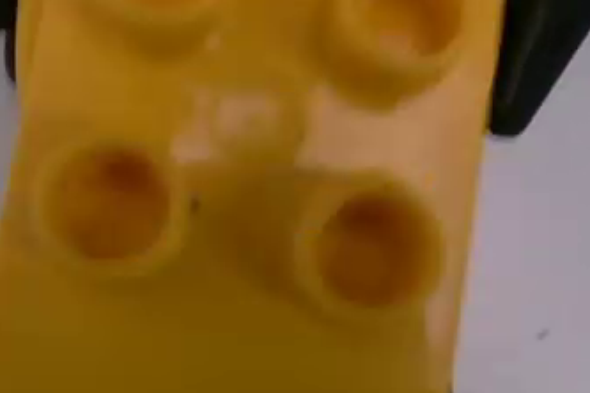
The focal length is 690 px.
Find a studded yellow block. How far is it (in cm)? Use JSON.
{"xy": [195, 362], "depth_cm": 5.5}
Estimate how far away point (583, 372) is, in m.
0.112
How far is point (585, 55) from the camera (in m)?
0.115
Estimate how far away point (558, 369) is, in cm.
11.1
